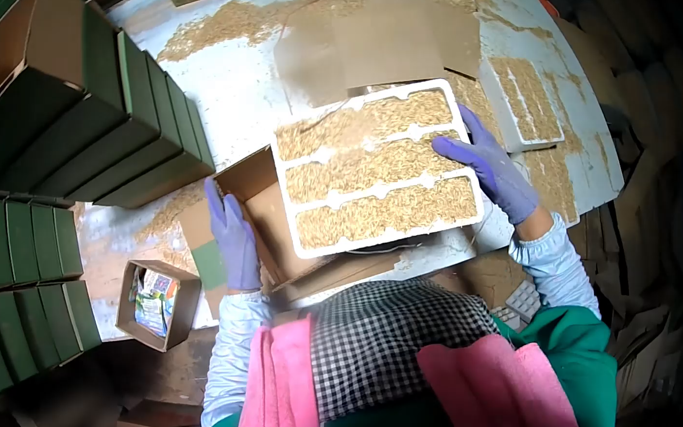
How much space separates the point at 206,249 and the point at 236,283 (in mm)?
265

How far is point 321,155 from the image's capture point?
36.6 cm

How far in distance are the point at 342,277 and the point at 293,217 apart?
0.305m

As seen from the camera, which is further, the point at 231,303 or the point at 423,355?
the point at 231,303

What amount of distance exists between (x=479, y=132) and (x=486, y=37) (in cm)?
77.3

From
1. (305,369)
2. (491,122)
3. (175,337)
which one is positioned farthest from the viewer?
(491,122)

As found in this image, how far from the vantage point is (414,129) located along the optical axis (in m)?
0.344

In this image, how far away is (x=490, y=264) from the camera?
154.7 centimetres

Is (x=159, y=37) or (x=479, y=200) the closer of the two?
(x=479, y=200)

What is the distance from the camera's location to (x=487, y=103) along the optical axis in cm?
67.4

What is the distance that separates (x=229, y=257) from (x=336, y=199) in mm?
168

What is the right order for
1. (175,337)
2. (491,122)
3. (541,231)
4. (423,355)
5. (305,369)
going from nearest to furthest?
(423,355)
(305,369)
(541,231)
(175,337)
(491,122)

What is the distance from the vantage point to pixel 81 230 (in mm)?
615

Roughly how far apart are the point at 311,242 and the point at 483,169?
9.01 inches

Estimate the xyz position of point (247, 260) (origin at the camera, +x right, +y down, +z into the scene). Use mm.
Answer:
(-127, 64, 387)

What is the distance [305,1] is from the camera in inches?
29.30

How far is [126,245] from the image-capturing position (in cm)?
62.1

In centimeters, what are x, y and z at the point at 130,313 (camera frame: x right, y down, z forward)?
(-48.2, 22.8, 53.1)

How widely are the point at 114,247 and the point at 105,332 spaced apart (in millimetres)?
255

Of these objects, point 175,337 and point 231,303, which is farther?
point 175,337

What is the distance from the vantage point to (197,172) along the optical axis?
0.600 metres

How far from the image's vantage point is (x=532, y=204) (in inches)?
12.05

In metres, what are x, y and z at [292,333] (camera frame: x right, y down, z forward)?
(-0.053, 0.136, 0.317)
